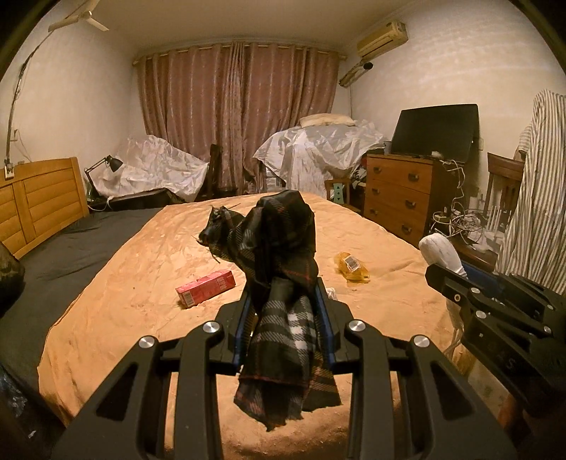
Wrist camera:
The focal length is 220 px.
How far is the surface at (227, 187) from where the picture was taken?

2484 millimetres

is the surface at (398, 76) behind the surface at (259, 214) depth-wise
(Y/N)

Y

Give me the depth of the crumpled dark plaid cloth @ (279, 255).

106 millimetres

